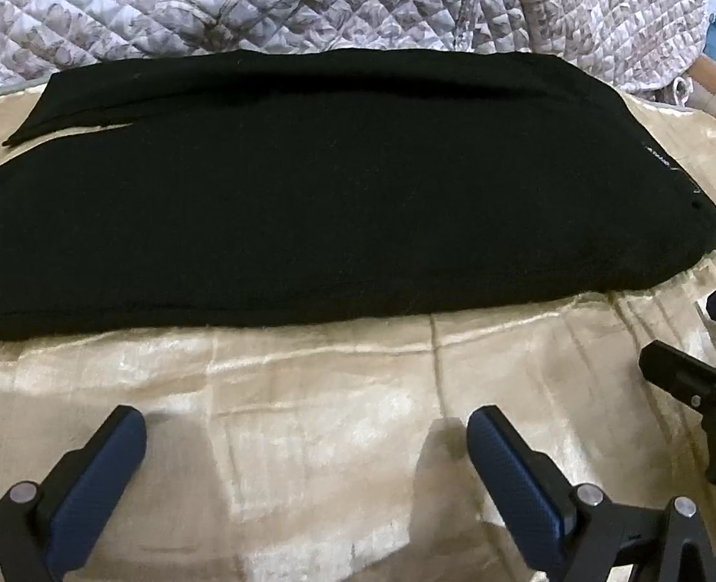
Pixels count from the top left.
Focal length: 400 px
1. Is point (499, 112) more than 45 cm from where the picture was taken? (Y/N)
N
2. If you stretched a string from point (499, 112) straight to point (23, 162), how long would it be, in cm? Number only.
34
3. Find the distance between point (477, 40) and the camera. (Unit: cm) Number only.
43
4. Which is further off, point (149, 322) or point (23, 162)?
point (23, 162)
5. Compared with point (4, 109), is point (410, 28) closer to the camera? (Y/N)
N
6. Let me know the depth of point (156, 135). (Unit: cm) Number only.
20
